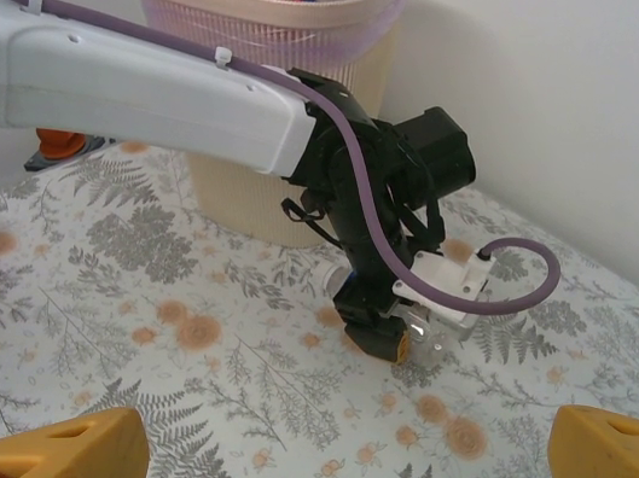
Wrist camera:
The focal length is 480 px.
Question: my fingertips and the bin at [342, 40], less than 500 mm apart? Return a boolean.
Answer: true

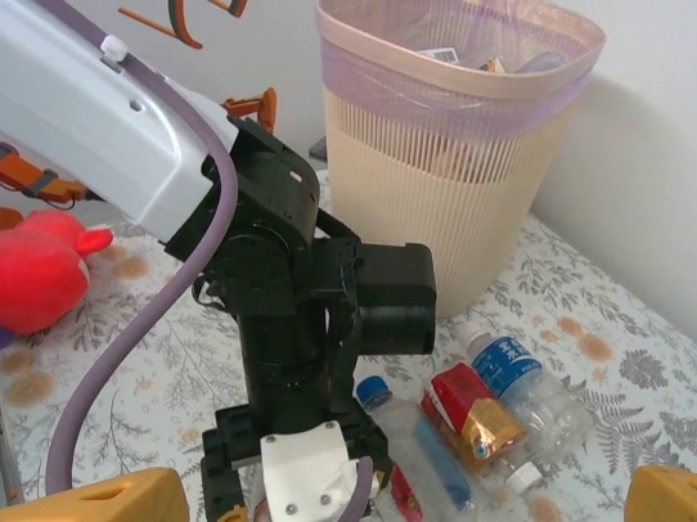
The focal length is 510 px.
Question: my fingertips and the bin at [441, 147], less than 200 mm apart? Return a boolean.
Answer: false

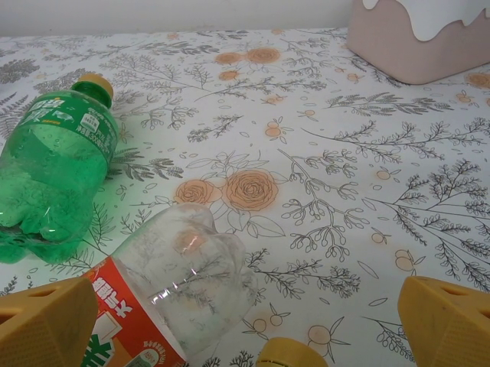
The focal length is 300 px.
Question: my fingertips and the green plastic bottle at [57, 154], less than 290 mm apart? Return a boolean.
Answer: true

